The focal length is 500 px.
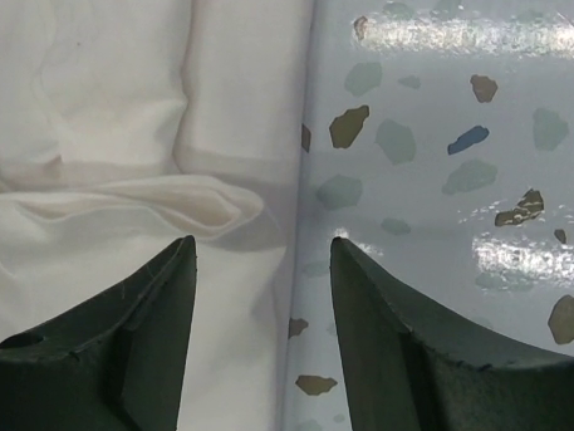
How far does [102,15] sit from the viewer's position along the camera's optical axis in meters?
0.198

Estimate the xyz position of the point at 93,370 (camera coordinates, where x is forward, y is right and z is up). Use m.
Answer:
(0.063, -0.025, -0.020)

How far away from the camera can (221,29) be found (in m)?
0.203

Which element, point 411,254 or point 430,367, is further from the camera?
point 411,254

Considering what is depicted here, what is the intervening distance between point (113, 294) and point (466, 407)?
6.9cm

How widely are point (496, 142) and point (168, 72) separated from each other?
0.429ft

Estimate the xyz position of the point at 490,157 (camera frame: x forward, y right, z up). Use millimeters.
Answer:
(191, 78, 22)

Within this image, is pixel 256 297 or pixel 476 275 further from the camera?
pixel 256 297

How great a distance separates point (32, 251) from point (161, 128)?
0.083 m

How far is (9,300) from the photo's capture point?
238mm

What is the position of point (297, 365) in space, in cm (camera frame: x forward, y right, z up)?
(23.7, 0.5, -7.0)

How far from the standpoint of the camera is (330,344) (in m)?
0.228

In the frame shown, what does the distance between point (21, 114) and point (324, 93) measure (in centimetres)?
14.5

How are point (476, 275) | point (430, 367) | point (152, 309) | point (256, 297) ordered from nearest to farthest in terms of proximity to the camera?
point (430, 367) < point (152, 309) < point (476, 275) < point (256, 297)

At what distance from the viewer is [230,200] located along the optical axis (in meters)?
0.199

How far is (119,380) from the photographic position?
0.244 ft

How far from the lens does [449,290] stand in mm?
208

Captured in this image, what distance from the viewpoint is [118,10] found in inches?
7.66

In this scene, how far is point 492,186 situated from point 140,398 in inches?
6.16

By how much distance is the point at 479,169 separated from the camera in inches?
7.60

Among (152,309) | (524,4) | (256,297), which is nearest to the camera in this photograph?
(152,309)

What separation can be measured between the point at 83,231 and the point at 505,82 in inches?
7.12

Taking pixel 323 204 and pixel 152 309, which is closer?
pixel 152 309
